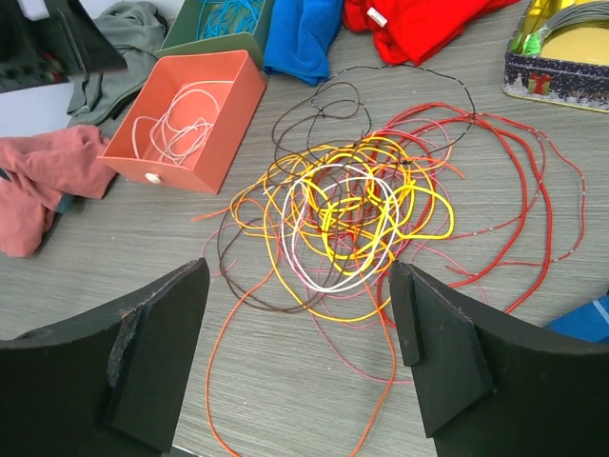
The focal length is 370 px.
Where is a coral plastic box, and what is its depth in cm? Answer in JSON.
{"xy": [202, 173], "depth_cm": 46.2}
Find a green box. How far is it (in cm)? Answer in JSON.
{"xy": [221, 45], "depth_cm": 54.3}
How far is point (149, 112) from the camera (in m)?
0.585
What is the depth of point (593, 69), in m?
0.321
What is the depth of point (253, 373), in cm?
37.6
